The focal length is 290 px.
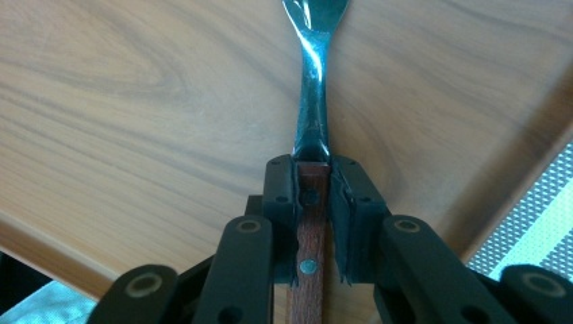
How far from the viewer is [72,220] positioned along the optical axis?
15.3cm

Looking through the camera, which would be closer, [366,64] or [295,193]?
[295,193]

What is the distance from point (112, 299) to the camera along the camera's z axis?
0.171 ft

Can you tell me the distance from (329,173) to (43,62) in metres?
0.135

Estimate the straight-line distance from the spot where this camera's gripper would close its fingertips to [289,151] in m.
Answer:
0.013

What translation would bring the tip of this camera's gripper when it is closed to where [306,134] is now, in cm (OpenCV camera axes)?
(-0.3, -1.5, -2.3)

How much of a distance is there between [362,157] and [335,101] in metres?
0.023

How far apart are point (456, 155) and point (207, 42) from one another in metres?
0.100

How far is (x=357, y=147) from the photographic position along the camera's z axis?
0.110 metres

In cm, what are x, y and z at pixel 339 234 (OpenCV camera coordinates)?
(1.5, 2.1, 8.3)

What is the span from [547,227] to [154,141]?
15.7cm

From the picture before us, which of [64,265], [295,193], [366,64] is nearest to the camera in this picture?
[295,193]

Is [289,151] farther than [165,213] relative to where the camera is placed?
No

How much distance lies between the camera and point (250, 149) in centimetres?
12.0

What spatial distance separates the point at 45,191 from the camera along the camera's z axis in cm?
15.1

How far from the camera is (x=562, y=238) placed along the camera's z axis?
10.5cm

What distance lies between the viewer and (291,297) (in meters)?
0.101

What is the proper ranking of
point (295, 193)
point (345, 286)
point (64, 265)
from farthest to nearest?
point (64, 265) → point (345, 286) → point (295, 193)

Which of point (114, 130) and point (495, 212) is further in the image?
point (114, 130)

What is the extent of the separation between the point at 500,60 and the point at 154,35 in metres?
0.122

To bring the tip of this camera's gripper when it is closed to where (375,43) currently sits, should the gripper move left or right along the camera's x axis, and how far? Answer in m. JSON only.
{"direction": "right", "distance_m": 0.021}

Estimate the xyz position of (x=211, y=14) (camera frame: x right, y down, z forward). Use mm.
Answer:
(-27, -54, 107)

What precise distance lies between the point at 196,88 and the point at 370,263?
90mm

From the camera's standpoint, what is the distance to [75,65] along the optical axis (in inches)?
4.96

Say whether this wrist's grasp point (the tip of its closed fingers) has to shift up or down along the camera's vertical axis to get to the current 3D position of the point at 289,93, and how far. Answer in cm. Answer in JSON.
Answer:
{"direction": "up", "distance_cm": 3.2}

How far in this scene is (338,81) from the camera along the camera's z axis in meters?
0.102

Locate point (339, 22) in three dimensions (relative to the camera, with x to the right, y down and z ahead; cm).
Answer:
(1.7, -4.4, 9.2)
